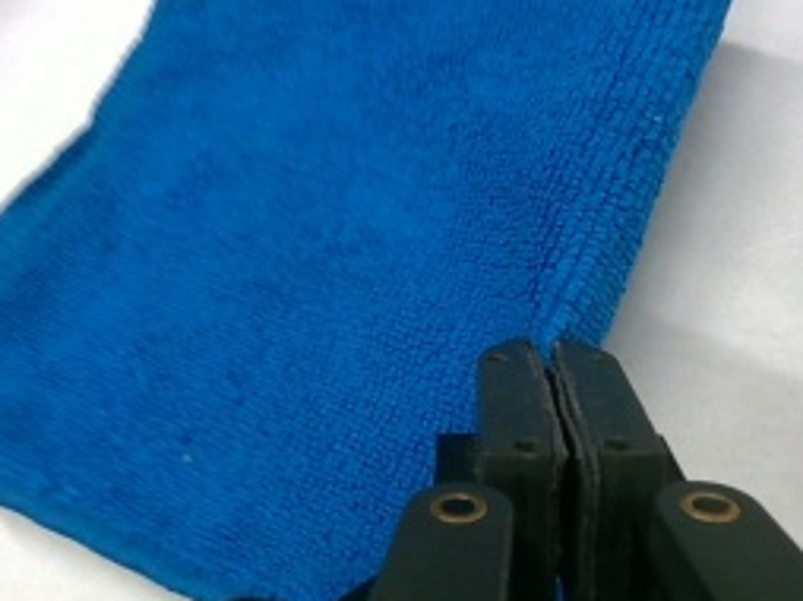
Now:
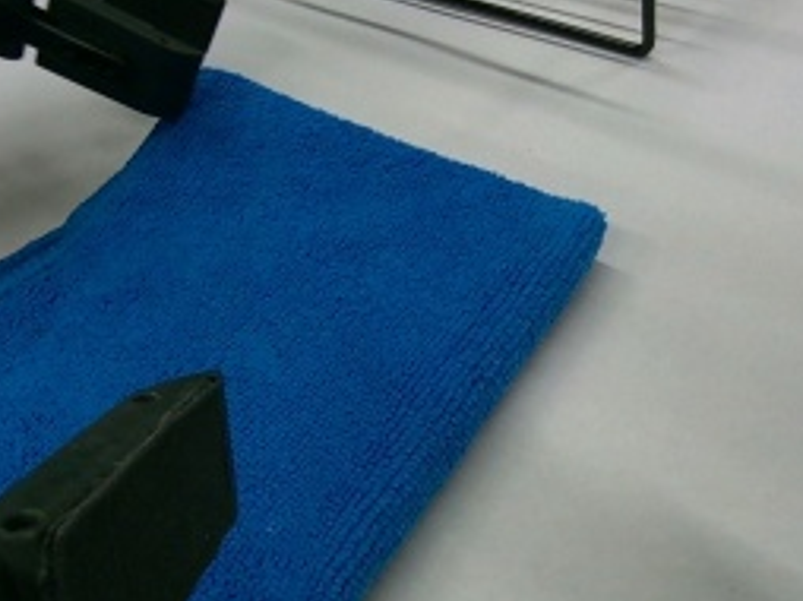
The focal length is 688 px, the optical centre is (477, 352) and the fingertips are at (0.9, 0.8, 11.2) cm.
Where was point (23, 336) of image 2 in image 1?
[94, 254]
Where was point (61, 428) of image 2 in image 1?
[180, 343]
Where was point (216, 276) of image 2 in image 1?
[296, 137]
